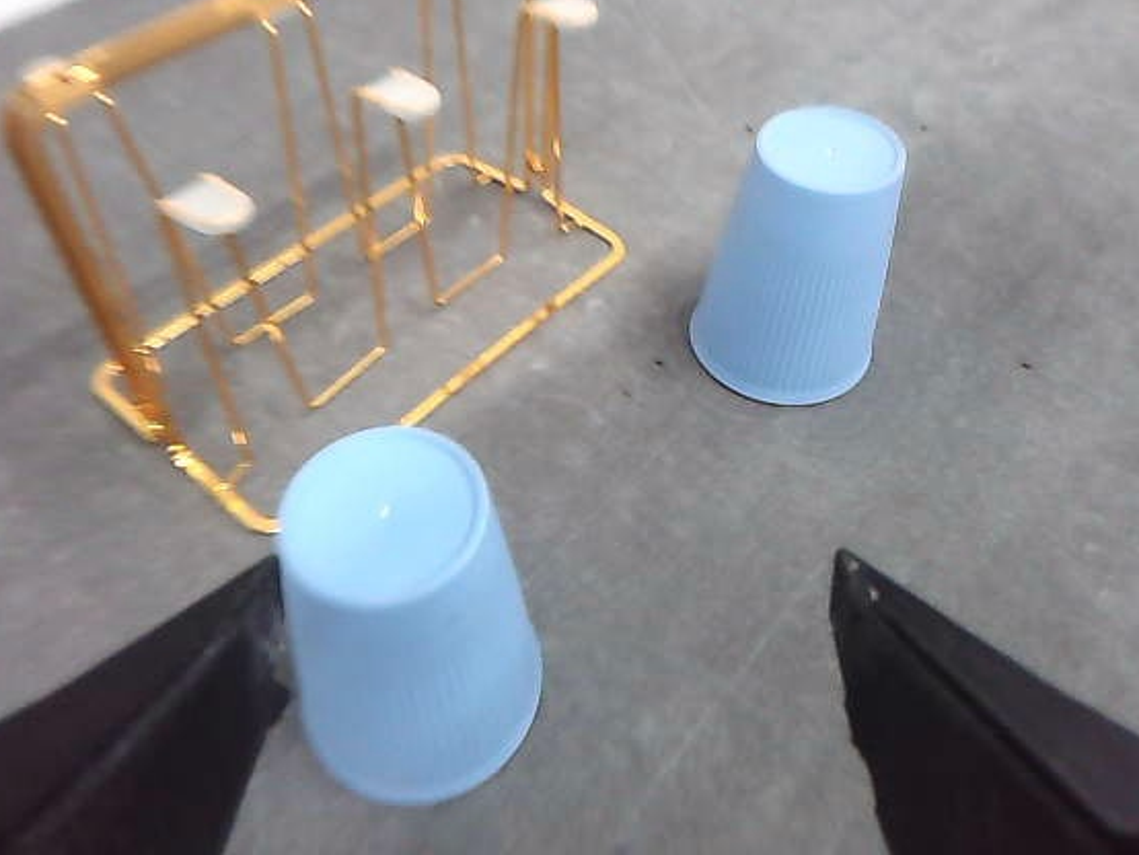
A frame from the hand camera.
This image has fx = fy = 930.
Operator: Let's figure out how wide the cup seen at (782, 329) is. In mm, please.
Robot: Looks like 66 mm.
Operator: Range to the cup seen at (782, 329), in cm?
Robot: 38.7 cm from the camera.
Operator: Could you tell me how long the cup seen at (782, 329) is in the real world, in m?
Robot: Somewhere around 0.126 m.
